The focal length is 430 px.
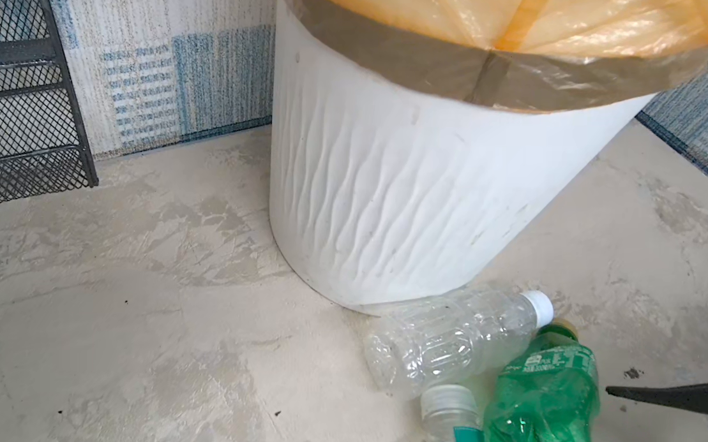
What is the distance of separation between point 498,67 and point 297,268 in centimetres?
24.8

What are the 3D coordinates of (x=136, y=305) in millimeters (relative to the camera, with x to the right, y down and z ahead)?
(-184, 66, 340)

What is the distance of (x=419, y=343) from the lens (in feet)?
1.05

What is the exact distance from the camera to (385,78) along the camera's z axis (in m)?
0.21

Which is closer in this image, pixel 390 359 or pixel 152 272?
pixel 390 359

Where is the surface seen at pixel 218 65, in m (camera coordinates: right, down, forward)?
(-0.148, -0.158, 0.453)

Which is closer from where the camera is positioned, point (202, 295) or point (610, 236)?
point (202, 295)

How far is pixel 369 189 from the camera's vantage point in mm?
272

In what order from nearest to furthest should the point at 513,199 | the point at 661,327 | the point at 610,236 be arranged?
the point at 513,199, the point at 661,327, the point at 610,236

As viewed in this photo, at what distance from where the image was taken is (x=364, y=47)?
0.21m

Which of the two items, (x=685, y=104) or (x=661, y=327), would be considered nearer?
(x=661, y=327)

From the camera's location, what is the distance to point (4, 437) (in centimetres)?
26.1

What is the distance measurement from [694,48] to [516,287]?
285 millimetres

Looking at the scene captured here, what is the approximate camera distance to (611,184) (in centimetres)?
59.9

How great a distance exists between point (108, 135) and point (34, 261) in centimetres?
15.2

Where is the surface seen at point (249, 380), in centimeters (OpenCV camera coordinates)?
(-8.4, 11.7, 32.8)

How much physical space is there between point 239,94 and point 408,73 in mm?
336

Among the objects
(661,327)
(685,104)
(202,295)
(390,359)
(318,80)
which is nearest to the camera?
(318,80)

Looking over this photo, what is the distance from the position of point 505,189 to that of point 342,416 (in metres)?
0.20

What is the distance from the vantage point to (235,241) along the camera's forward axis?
0.40 m

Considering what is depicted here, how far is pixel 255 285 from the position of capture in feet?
1.25

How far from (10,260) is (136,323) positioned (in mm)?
125

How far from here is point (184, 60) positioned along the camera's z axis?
16.80 inches
